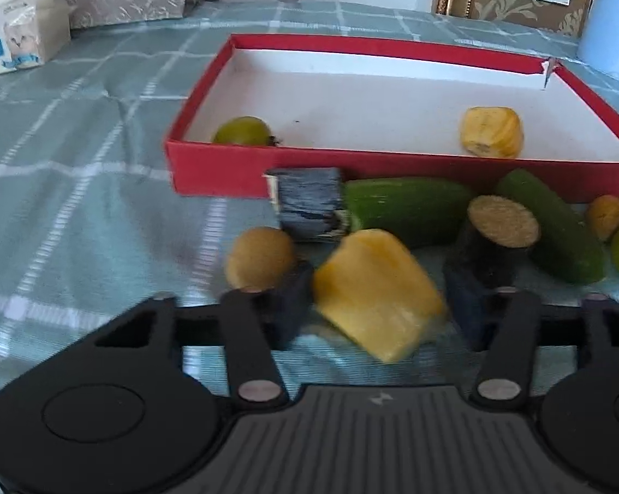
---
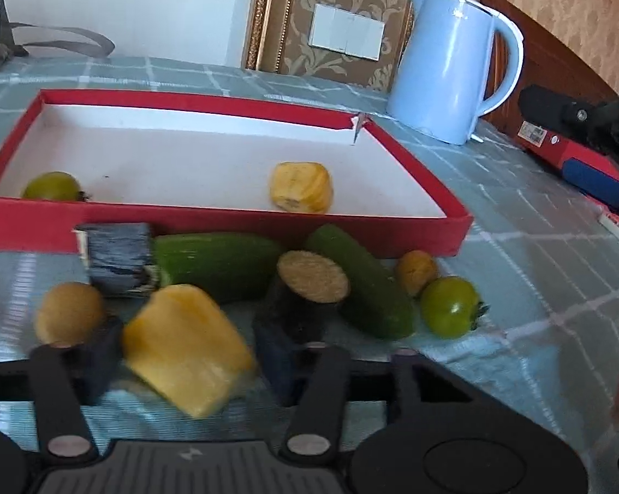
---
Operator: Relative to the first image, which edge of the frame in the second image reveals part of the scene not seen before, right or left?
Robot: right
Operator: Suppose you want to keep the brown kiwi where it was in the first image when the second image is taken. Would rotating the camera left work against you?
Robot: no
